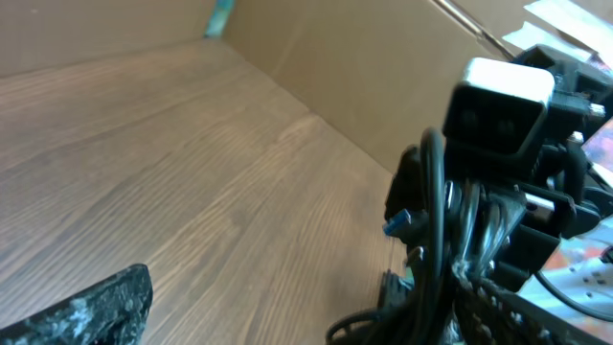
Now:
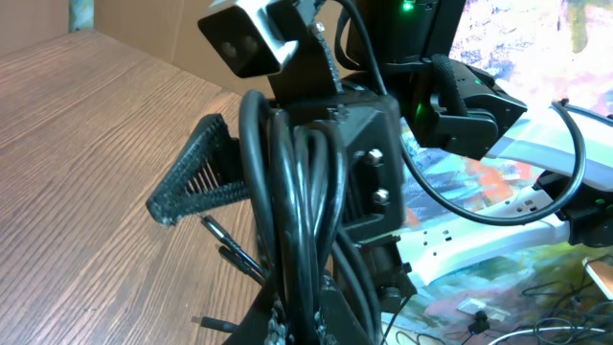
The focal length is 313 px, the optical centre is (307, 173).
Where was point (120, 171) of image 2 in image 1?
[219, 158]
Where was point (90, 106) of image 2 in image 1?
[206, 100]
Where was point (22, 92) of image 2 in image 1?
[162, 78]
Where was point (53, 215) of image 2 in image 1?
[166, 180]
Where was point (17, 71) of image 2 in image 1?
[162, 61]
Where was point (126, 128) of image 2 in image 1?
[230, 125]
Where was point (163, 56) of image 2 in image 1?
[267, 71]
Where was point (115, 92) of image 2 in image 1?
[226, 93]
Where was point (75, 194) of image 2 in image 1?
[184, 167]
